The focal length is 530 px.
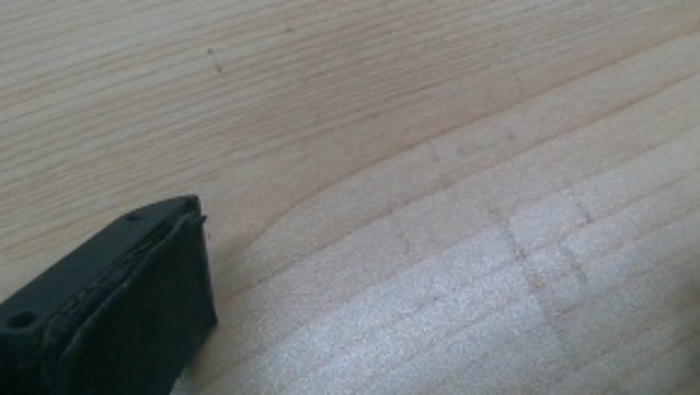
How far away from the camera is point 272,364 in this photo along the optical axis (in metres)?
0.095

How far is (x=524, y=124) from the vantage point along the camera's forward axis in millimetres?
109

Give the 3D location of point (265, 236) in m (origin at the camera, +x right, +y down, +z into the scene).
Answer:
(-0.016, 0.007, 0.105)

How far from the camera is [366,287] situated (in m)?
0.099

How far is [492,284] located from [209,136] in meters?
0.067

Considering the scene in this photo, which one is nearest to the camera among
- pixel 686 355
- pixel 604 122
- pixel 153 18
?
pixel 686 355

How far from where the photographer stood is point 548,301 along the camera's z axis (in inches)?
3.67

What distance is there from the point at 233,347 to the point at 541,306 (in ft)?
0.183

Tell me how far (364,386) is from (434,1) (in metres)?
0.090

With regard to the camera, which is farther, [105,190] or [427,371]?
[105,190]

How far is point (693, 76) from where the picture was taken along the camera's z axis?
0.360 feet

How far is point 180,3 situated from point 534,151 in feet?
0.305

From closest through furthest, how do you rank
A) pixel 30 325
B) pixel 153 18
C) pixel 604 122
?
pixel 30 325, pixel 604 122, pixel 153 18

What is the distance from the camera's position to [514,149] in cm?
10.7

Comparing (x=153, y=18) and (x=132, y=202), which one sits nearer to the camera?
(x=132, y=202)

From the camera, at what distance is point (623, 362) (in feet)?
0.287

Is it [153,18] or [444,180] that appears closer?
[444,180]

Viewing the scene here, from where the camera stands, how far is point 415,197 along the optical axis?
10.5 centimetres

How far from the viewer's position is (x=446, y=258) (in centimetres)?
9.9

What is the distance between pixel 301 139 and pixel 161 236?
0.045m

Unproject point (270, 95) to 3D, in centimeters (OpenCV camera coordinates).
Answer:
(-1.7, -2.3, 11.9)

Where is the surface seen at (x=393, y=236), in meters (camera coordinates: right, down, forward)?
(0.009, 0.007, 0.102)

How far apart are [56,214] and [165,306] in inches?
2.04
